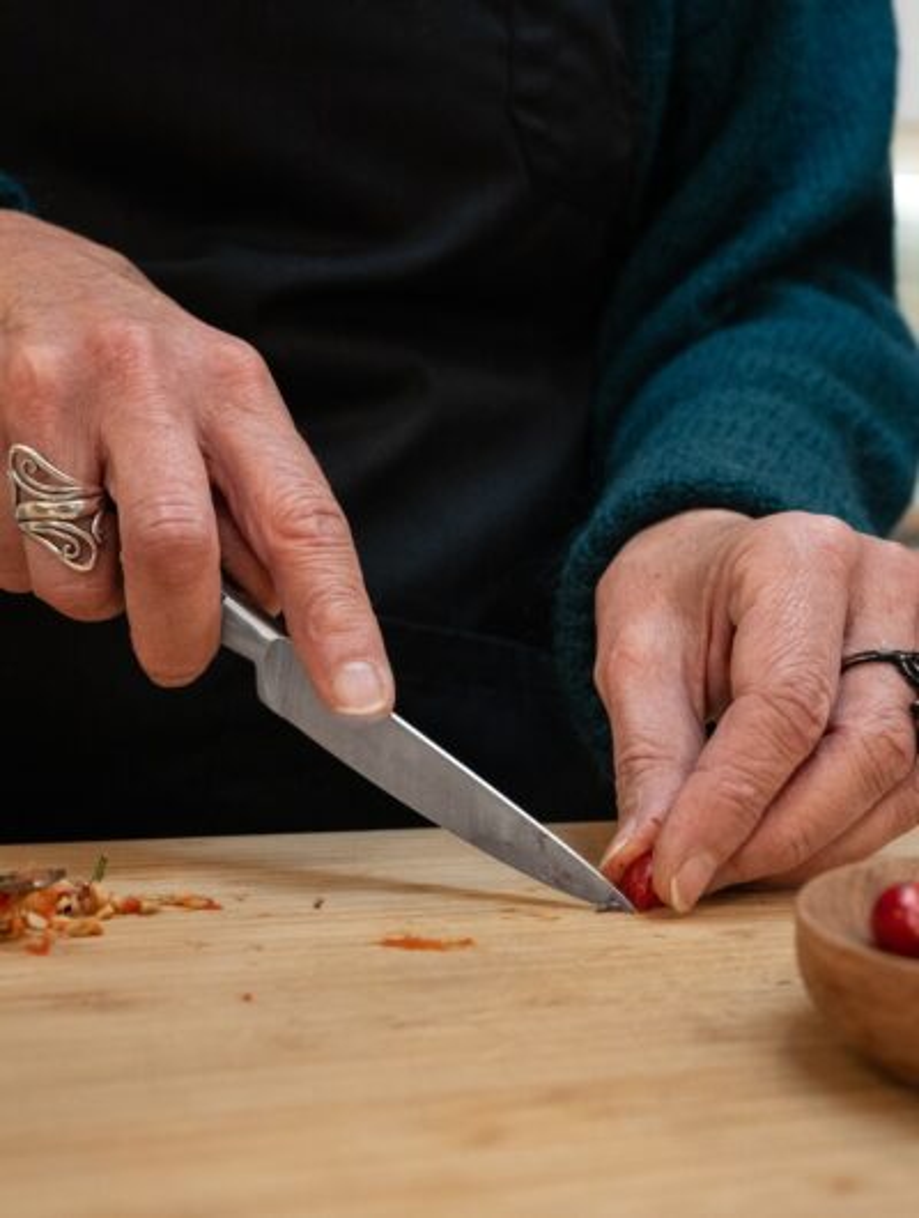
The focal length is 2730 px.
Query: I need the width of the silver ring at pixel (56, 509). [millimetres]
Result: 18 millimetres
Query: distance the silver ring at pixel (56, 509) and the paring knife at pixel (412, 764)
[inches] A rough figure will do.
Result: 4 inches
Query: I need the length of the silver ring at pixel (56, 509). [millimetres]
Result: 29 millimetres
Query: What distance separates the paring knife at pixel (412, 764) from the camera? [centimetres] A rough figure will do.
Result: 59 centimetres
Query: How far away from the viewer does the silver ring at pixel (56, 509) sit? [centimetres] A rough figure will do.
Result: 56 centimetres
